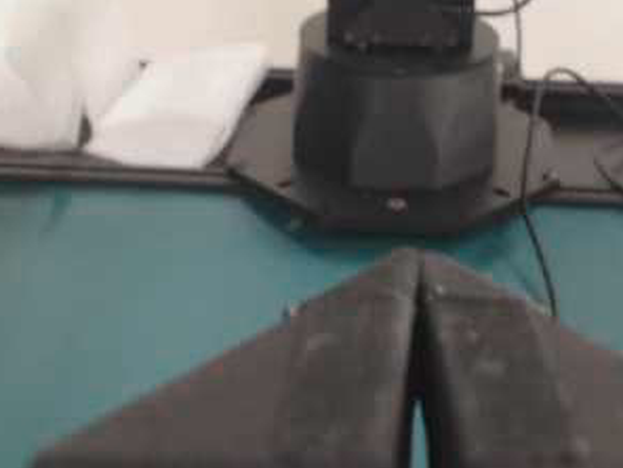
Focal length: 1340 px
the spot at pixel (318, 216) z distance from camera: 71 cm
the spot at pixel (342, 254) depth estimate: 70 cm
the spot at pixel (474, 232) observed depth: 72 cm
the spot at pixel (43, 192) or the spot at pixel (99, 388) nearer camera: the spot at pixel (99, 388)
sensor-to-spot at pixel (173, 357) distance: 62 cm
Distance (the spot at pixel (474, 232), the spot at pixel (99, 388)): 23 cm
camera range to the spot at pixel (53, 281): 68 cm
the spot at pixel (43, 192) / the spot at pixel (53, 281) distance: 9 cm
